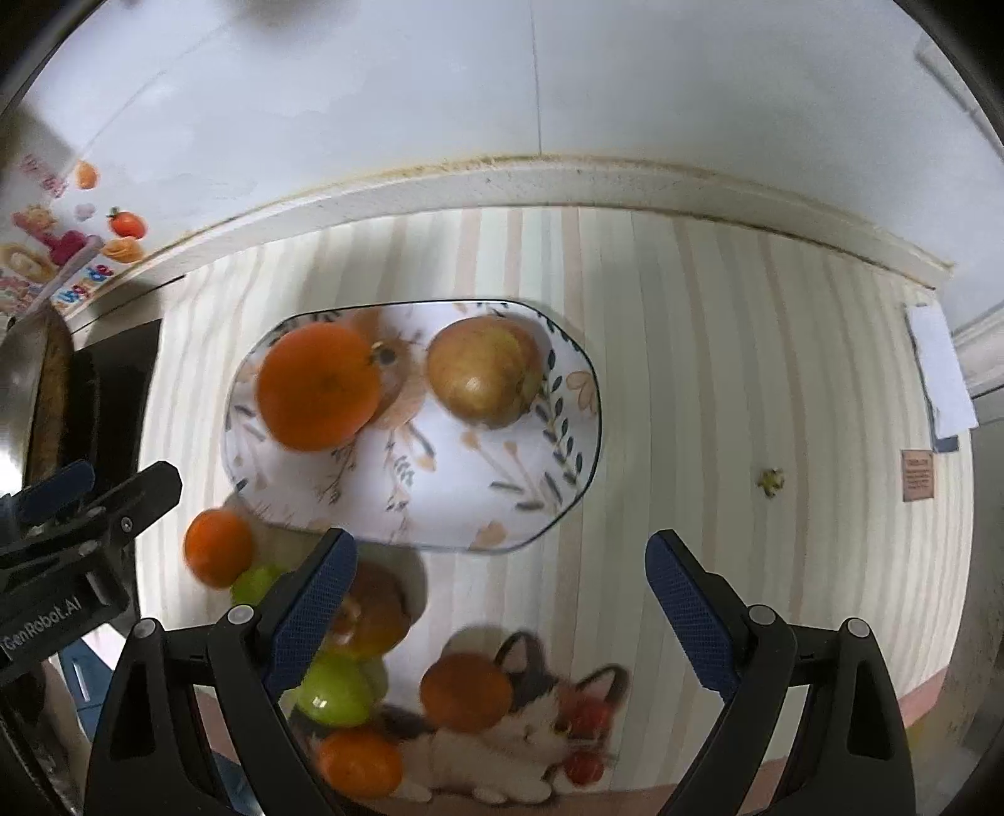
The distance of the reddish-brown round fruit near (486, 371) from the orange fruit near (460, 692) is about 18.4 centimetres.
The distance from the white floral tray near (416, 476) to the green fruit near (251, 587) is 14.3 centimetres.
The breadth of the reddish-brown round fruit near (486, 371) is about 6.4 centimetres.
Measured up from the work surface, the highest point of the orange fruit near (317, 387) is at 8.0 centimetres.
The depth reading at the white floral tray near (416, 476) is 24.9 centimetres.
